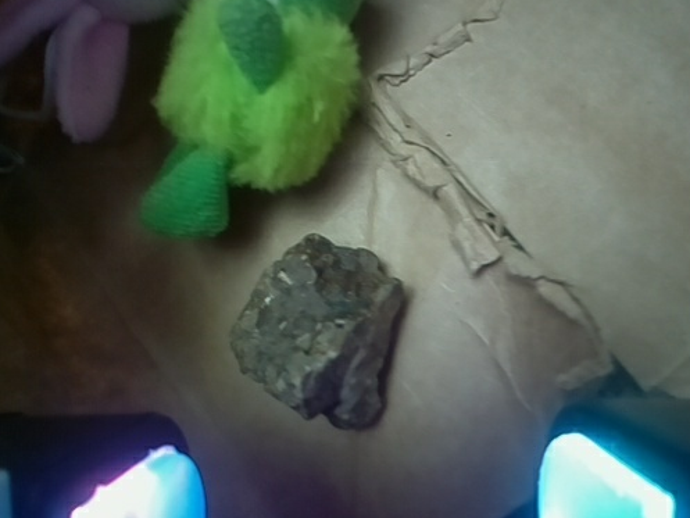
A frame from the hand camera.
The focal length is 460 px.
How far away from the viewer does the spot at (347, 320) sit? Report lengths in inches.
Looks like 3.9in.
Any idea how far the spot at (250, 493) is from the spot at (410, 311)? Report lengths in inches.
The distance is about 2.6in.
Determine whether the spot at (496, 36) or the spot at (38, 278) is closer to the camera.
The spot at (496, 36) is nearer.
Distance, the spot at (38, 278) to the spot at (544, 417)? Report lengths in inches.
My estimate is 6.0in.
